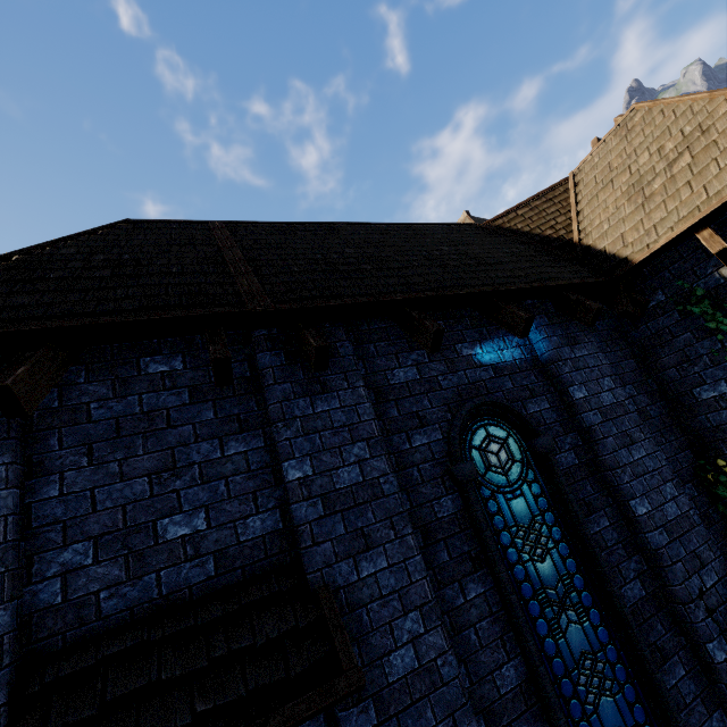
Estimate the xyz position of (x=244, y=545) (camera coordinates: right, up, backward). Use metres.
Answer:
(-1.01, -1.55, -3.08)

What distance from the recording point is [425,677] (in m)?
2.90

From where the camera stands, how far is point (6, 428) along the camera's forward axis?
2754 mm

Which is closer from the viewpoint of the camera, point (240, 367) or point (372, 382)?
point (240, 367)

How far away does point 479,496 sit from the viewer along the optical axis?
13.1 ft

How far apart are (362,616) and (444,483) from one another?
4.95 ft

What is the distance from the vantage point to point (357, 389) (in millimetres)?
3828

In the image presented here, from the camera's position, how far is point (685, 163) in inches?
204

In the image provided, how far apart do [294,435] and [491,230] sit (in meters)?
7.06

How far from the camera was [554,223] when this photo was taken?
752 cm

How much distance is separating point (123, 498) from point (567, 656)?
4373 millimetres

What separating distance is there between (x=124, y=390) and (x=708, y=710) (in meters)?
6.64

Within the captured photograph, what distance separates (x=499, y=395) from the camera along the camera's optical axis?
4.67m

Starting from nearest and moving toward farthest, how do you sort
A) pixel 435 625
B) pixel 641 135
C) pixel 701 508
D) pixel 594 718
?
pixel 435 625 → pixel 594 718 → pixel 701 508 → pixel 641 135

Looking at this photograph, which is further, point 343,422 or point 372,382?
point 372,382

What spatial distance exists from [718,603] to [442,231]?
6.96 metres

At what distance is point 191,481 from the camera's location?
125 inches

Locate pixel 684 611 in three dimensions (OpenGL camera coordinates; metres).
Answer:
(3.54, -2.74, -4.01)

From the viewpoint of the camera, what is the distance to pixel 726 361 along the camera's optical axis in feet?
16.4

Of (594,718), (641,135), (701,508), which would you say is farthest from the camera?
(641,135)

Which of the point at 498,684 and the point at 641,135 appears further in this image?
the point at 641,135

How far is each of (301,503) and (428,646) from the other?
1.56 meters

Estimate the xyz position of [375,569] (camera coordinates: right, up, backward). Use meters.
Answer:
(0.10, -1.78, -3.13)
